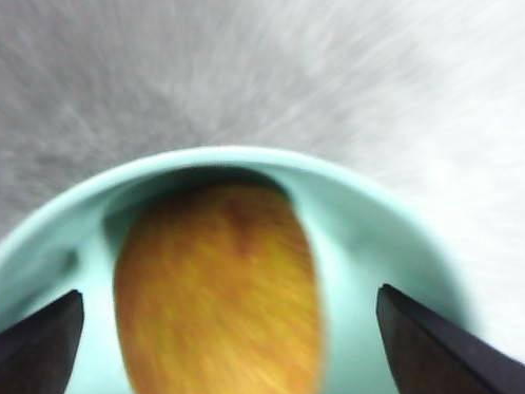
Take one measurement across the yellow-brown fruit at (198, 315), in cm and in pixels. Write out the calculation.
True size ≈ 5.2 cm
Edges: (117, 328), (319, 297)
Apparent size = √((319 − 117)² + (328 − 297)²) = 204 px
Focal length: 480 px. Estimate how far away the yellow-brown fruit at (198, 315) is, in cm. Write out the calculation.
Depth = focal length × true size / apparent size = 480 × 5.2 / 204 = 12.2 cm
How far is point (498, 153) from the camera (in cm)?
16.0
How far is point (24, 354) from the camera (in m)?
0.09
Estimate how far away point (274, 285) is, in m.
0.12
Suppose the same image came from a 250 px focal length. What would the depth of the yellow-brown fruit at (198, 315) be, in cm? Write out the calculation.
Depth = focal length × true size / apparent size = 250 × 5.2 / 204 = 6.4 cm
